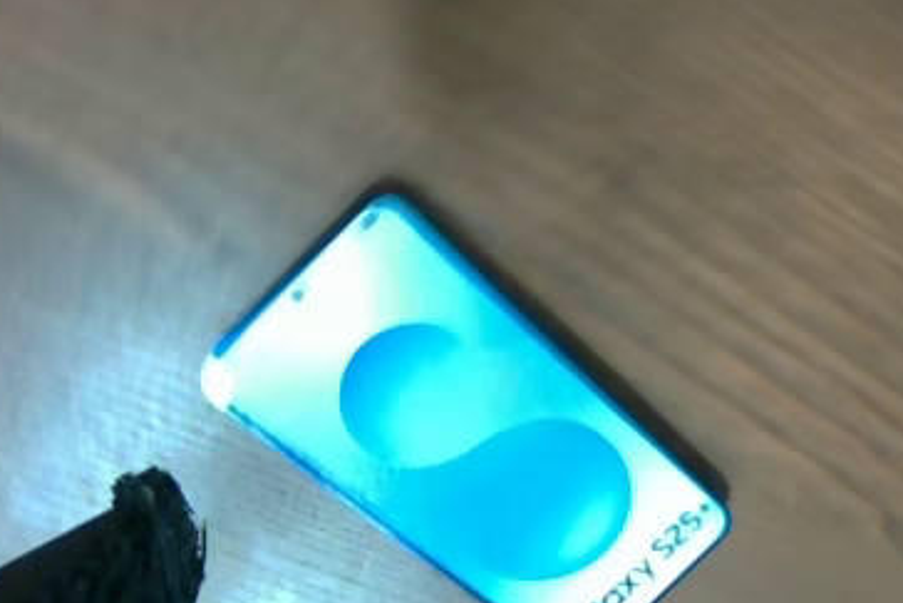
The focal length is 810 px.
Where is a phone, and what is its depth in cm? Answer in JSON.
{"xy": [395, 370], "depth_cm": 23.5}
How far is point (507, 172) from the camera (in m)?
0.24
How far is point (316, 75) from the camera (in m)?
0.22
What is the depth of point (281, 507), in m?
0.24
